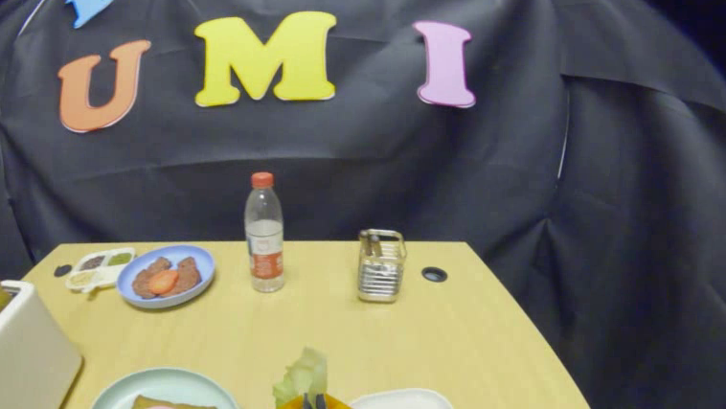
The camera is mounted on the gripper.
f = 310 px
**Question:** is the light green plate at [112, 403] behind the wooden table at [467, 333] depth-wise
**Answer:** No.

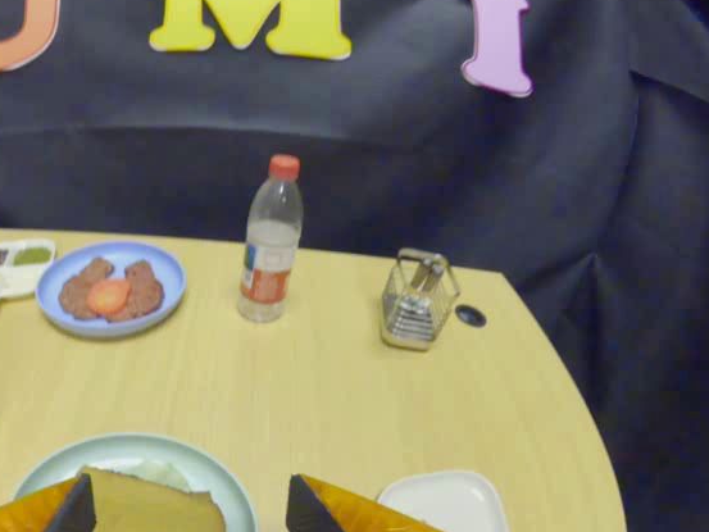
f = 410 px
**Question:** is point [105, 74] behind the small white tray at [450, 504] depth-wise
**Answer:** Yes.

